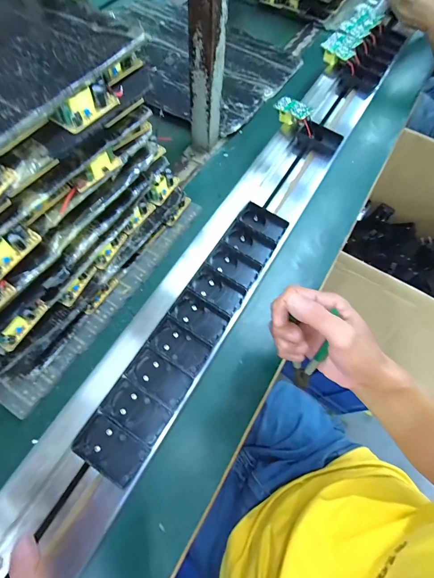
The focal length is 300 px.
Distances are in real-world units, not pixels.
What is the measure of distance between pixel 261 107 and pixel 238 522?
0.759 meters

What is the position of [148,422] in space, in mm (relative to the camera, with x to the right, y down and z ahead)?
(-76, 148, 335)

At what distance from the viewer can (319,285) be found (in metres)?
0.503

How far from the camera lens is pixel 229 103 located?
631 mm

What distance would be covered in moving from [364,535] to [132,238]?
1.602ft

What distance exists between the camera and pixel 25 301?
34.6 centimetres

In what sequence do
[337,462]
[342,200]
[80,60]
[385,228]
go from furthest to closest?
[385,228], [342,200], [337,462], [80,60]

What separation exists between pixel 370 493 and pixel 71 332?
0.455m

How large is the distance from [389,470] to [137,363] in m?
0.441

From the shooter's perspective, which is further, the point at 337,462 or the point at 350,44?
the point at 350,44

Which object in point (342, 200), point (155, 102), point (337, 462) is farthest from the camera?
point (155, 102)

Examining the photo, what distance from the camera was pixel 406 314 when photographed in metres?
0.557

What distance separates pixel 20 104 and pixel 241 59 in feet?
2.057

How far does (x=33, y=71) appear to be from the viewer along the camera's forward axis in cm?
27.8

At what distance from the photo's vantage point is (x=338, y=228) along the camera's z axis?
1.794 feet

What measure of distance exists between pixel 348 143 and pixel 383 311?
0.371 meters

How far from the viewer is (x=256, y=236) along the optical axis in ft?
1.423

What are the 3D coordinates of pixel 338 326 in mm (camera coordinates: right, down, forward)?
(112, 35, 281)

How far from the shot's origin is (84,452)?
31.8 cm

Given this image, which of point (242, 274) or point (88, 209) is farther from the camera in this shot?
point (242, 274)

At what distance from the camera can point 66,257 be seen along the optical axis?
368 millimetres

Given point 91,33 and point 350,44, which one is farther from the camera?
point 350,44

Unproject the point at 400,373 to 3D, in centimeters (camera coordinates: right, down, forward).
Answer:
(19.2, 8.8, 31.7)
